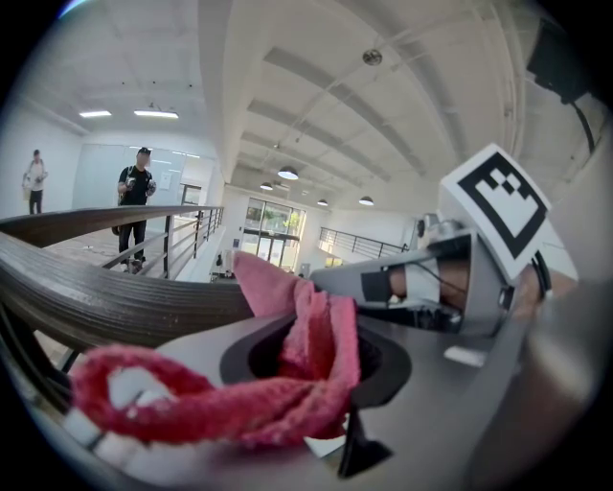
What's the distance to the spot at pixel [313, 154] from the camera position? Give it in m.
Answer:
Approx. 4.656 meters.
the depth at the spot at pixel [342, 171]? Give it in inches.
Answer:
Approx. 217.3 inches.
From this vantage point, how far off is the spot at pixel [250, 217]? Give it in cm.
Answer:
Approx. 683.9 centimeters.
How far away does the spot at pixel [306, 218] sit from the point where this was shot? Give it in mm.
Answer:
Approx. 7670 millimeters.
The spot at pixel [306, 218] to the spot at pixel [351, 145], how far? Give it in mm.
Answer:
Approx. 4479 millimeters.
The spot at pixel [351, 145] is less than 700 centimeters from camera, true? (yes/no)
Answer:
Yes.
